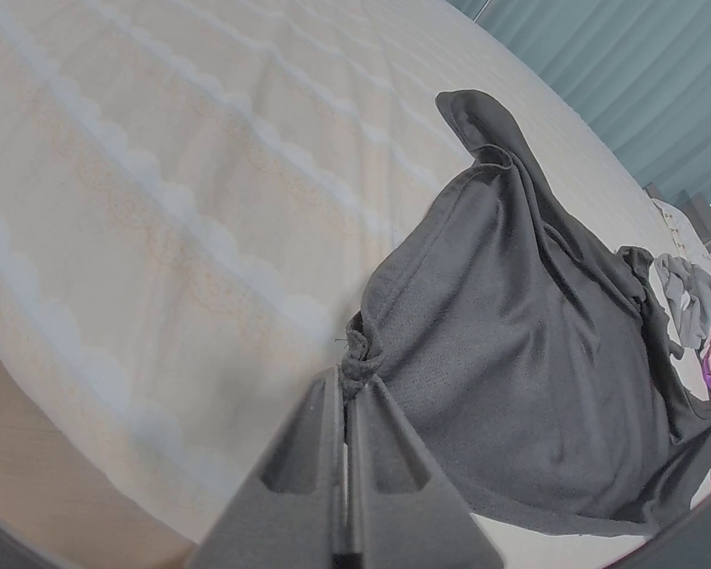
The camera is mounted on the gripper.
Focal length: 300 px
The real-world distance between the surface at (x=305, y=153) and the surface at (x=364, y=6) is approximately 41.5 cm.
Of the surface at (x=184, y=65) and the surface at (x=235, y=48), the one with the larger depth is the surface at (x=235, y=48).
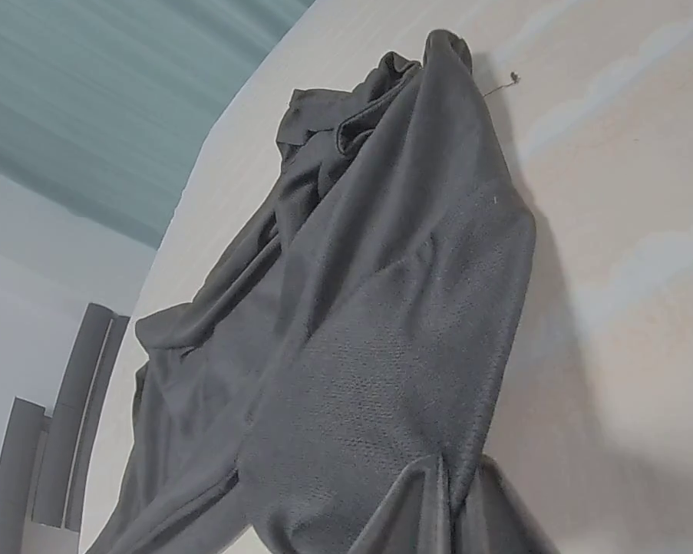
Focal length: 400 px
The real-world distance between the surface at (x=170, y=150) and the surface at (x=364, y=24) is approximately 179.7 cm.
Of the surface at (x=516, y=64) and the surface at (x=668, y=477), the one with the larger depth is the surface at (x=516, y=64).
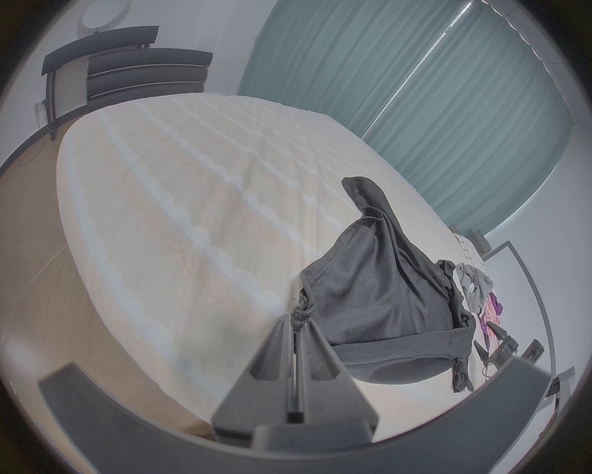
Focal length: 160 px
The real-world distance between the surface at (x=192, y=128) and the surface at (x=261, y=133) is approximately 13.8 cm.
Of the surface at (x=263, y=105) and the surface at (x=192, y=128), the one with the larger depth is the surface at (x=263, y=105).
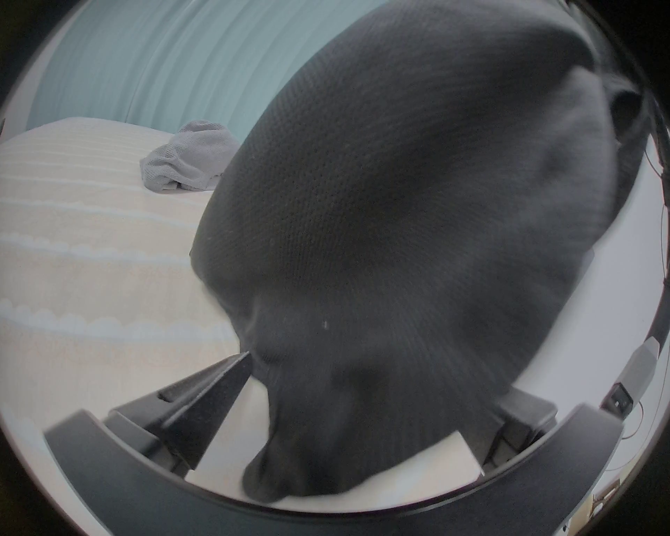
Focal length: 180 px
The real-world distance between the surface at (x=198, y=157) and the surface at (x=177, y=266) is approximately 23.8 cm.
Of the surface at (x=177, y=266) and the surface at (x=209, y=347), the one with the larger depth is the surface at (x=177, y=266).
